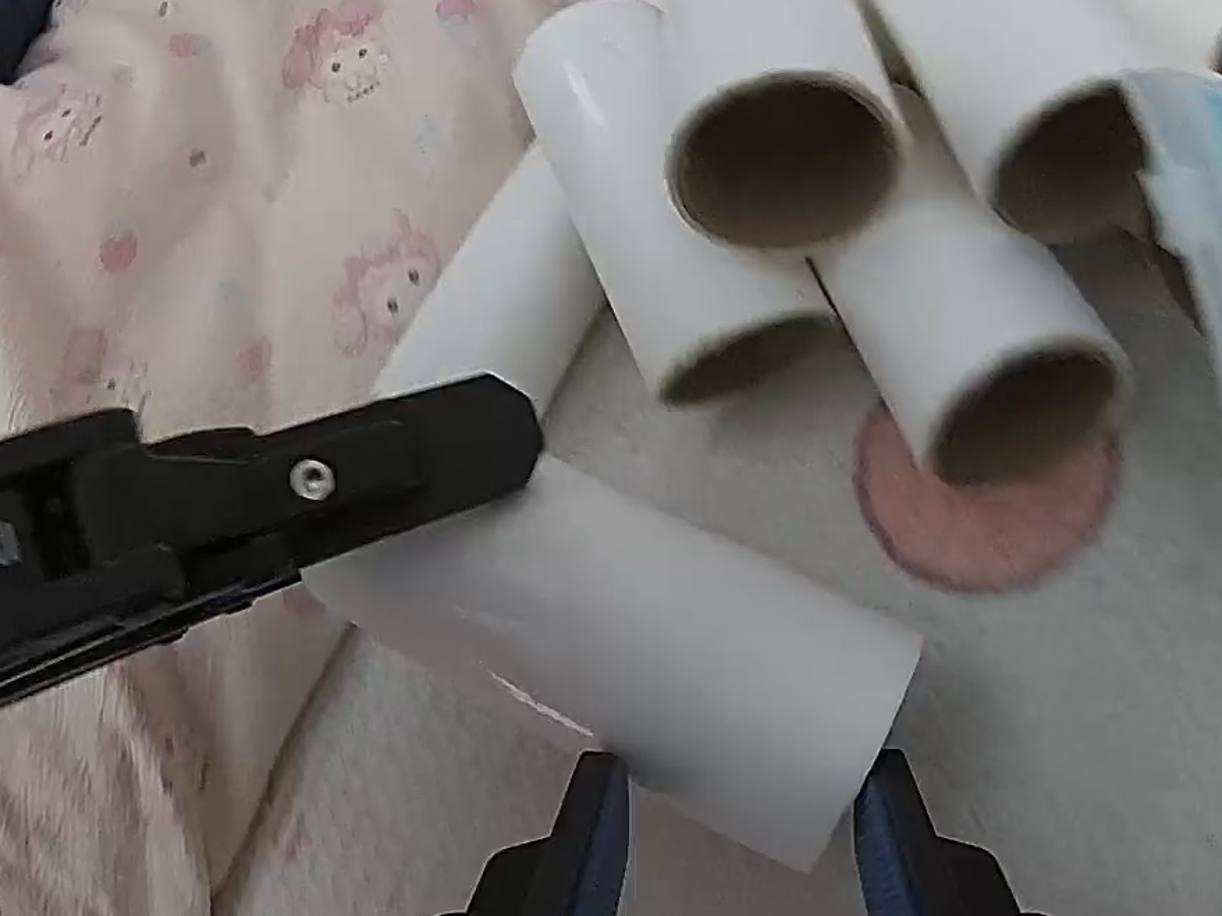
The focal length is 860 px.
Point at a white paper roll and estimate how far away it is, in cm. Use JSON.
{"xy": [614, 624], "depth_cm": 12.0}
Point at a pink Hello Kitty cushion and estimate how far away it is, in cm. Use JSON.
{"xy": [258, 121], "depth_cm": 22.1}
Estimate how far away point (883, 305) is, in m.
0.151
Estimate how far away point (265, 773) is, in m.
0.202
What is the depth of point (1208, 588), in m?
0.139
